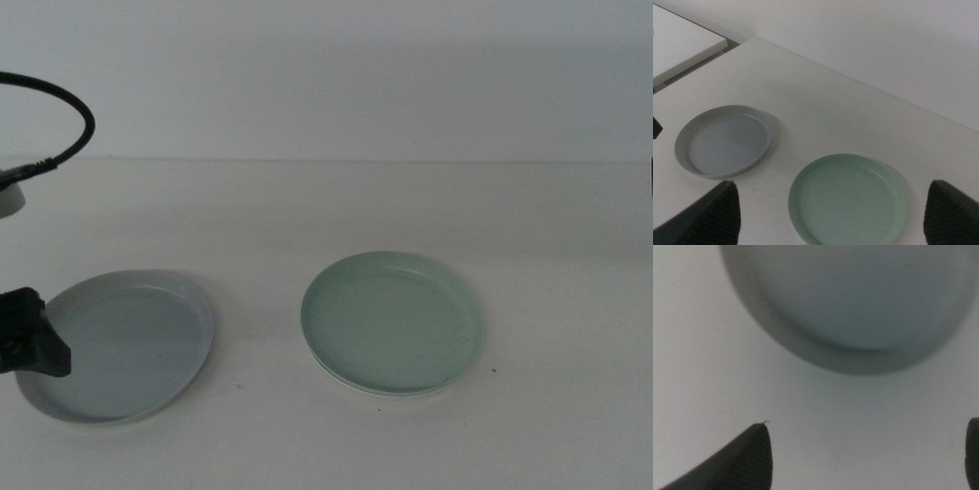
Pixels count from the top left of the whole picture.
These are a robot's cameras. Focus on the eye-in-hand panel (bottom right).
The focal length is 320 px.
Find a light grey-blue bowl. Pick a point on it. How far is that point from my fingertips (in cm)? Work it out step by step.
Where the fingertips would meet: pixel (867, 446), depth ~ 11.9 cm
Light grey-blue bowl: pixel (854, 292), depth ~ 24.0 cm
Forward = object depth - fingertip depth = 24.0 - 11.9 = 12.1 cm
Right of the fingertips ~ -0.6 cm
Down from the fingertips ~ -8.3 cm
Total distance = sqrt(forward**2 + right**2 + down**2) = sqrt(12.1**2 + (-0.6)**2 + (-8.3)**2) = 14.7 cm
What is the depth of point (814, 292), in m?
0.231
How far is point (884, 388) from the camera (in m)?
0.252
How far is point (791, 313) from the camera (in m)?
0.227
